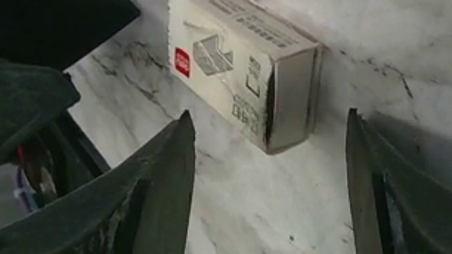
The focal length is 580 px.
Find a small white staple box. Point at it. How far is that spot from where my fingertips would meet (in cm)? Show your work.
Where the fingertips would meet: at (269, 134), depth ≈ 14.9 cm
Small white staple box: at (245, 61), depth ≈ 15.6 cm
Forward = object depth - fingertip depth = 15.6 - 14.9 = 0.7 cm
Right of the fingertips ≈ -0.7 cm
Down from the fingertips ≈ -1.9 cm
Straight-line distance = √(forward² + right² + down²) = √(0.7² + (-0.7)² + (-1.9)²) = 2.1 cm
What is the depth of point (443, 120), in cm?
12.9
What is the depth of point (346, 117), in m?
0.155
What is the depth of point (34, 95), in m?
0.175
